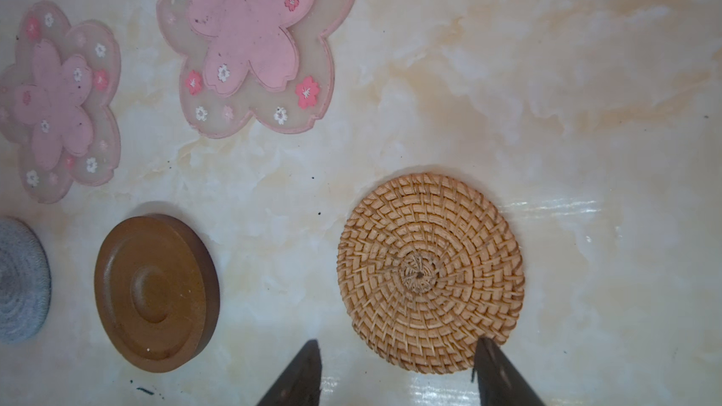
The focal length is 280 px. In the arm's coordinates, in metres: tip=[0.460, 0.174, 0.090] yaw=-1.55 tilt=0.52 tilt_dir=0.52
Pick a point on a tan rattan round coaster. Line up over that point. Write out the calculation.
Tan rattan round coaster: at (428, 252)
Where the gripper would land: (427, 285)
Gap right in the image: about 0.001 m
Gap up in the image: about 0.018 m
Image right, in the arm's axes = (cos(yaw), sin(yaw)) = (cos(-1.55), sin(-1.55)) = (0.021, -1.000)
Image up, in the arm's axes = (-sin(yaw), cos(yaw)) = (1.000, 0.021)
Move = gap right * image right + gap up * image up = 0.001 * (0.021, -1.000) + 0.018 * (1.000, 0.021) = (0.018, -0.001) m
Goal = tip + move = (0.460, 0.174) + (0.018, -0.001) = (0.478, 0.173) m
Length of the move = sqrt(0.018^2 + (-0.001)^2) = 0.018 m
Lined up already (within 0.02 m)? 0.018 < 0.02, so yes
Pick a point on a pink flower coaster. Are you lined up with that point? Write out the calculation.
Pink flower coaster: at (251, 9)
Where the gripper would land: (427, 285)
Gap right in the image: about -0.118 m
Gap up in the image: about 0.164 m
Image right, in the arm's axes = (cos(yaw), sin(yaw)) = (cos(-1.55), sin(-1.55)) = (0.021, -1.000)
Image up, in the arm's axes = (-sin(yaw), cos(yaw)) = (1.000, 0.021)
Move = gap right * image right + gap up * image up = -0.118 * (0.021, -1.000) + 0.164 * (1.000, 0.021) = (0.162, 0.121) m
Goal = tip + move = (0.460, 0.174) + (0.162, 0.121) = (0.622, 0.295) m
Length of the move = sqrt(0.162^2 + 0.121^2) = 0.202 m
Lined up (within 0.02 m)? 0.202 >= 0.02, so no
